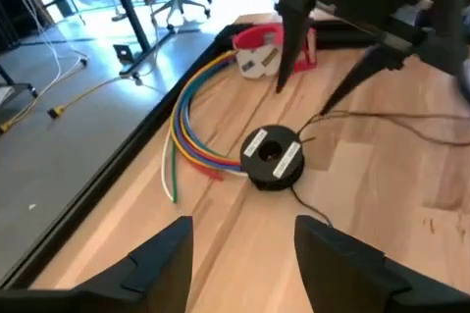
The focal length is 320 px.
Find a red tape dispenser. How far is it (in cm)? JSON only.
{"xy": [257, 43], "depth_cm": 54.0}
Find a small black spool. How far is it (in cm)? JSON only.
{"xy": [272, 156], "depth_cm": 35.8}
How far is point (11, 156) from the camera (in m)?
2.361
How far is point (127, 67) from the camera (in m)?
2.889
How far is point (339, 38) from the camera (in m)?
0.523
